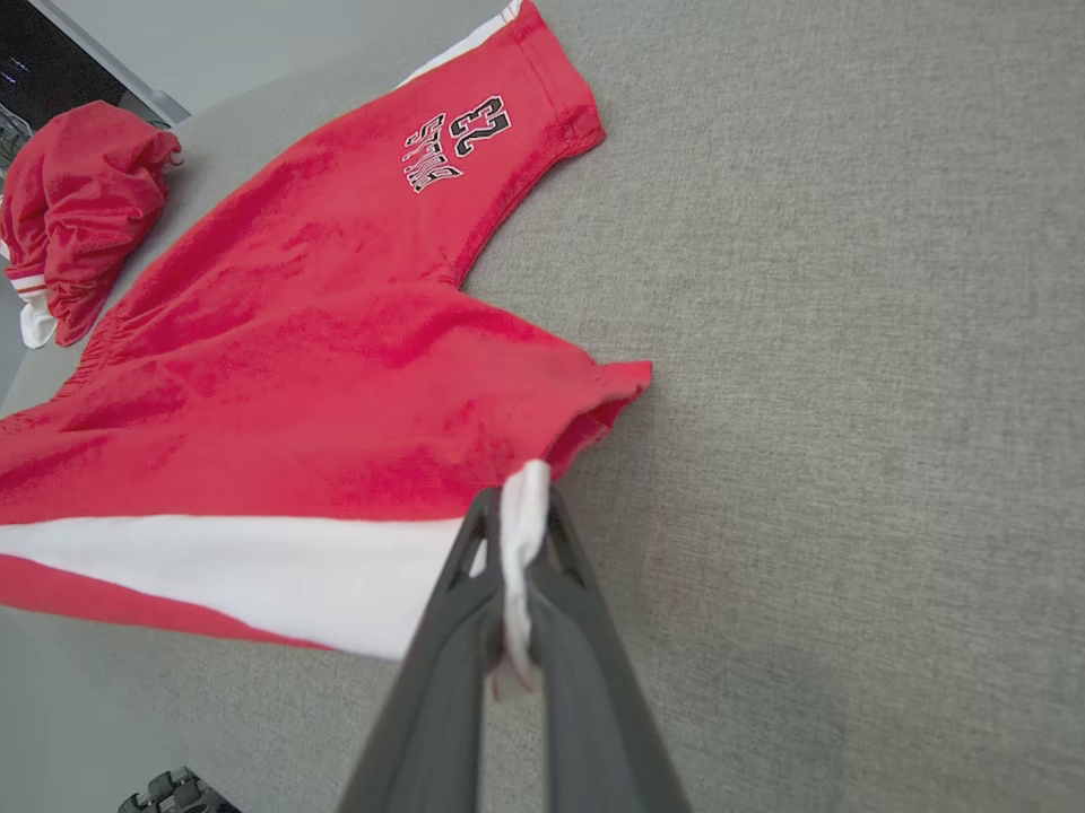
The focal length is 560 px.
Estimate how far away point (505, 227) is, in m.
0.248
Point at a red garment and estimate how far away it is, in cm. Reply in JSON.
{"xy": [85, 190], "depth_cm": 39.2}
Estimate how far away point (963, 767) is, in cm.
12.7
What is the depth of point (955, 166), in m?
0.172
